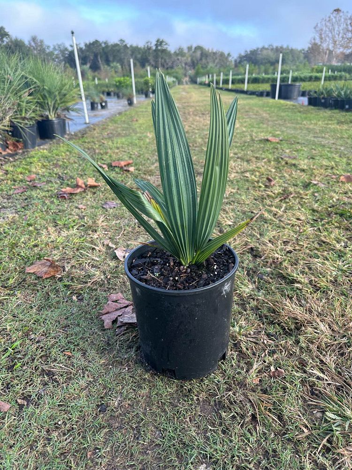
(1) To pick up the black container pot at pixel (183, 324), how wide is it across?
A) 199 millimetres B) 96 millimetres
Solution: A
(2) Looking at the palm plant at pixel (181, 182), how wide is it?
A) 190 millimetres B) 121 millimetres C) 78 millimetres D) 297 millimetres
Solution: D
(3) How far away from the viewer does the pot rim at pixel (179, 292) sit?
A) 963 millimetres B) 535 millimetres C) 297 millimetres
Solution: B
